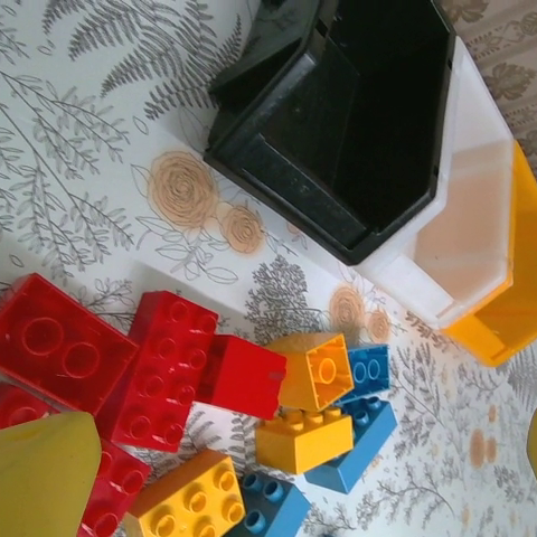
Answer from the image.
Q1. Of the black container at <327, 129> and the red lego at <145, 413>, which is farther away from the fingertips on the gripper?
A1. The black container.

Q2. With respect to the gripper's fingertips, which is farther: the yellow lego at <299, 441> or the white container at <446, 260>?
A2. The white container.

